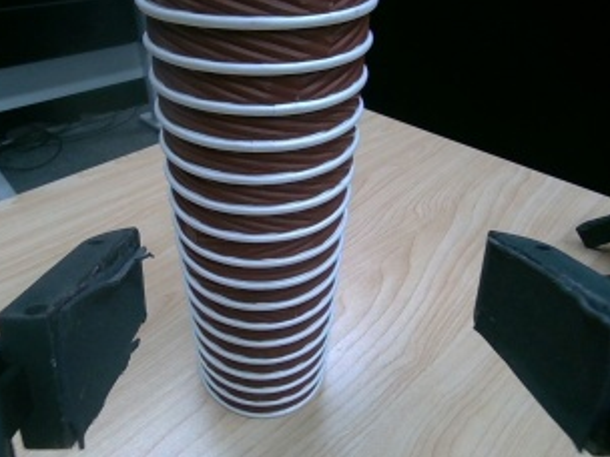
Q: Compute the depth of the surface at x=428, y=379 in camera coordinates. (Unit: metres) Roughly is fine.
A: 0.30 metres.
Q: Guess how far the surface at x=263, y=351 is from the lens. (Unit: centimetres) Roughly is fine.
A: About 23 centimetres.
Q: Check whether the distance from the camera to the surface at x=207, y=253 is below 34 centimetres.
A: yes
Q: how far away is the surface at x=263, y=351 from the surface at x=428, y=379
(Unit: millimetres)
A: Just about 132 millimetres.
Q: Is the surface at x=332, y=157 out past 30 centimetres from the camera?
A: no
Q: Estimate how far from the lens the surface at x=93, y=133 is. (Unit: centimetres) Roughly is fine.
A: The surface at x=93, y=133 sits about 190 centimetres away.
